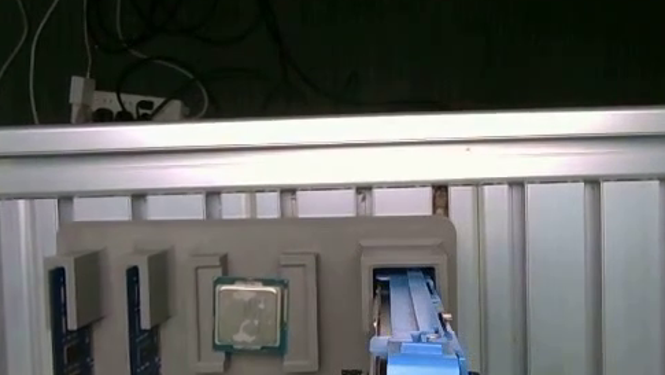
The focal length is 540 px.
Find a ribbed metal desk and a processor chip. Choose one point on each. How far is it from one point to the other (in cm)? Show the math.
Ribbed metal desk: at (634, 302), depth ≈ 28.5 cm
Processor chip: at (251, 316), depth ≈ 26.7 cm
Gap in the image plane ≈ 19.8 cm
Depth gap = 28.5 - 26.7 = 1.8 cm
Straight-line distance = √(gap in the image plane² + depth gap²) = √(19.8² + 1.8²) = 19.9 cm
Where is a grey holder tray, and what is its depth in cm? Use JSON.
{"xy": [339, 239], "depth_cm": 27.7}
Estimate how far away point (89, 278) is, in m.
0.265
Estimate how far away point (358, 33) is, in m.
1.099
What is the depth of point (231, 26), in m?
1.106
